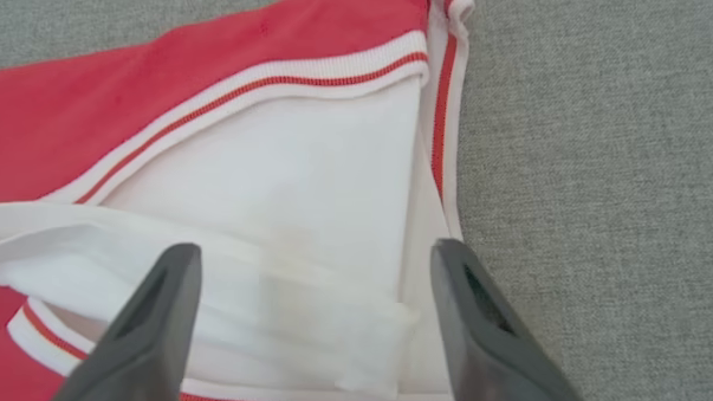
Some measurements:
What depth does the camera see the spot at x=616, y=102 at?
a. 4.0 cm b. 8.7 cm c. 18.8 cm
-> c
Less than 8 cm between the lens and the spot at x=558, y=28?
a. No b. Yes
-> a
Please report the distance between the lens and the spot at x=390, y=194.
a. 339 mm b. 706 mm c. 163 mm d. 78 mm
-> c
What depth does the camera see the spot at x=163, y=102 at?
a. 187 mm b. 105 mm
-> a
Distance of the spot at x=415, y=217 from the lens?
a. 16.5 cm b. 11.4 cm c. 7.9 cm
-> a
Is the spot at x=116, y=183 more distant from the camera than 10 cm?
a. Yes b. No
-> a
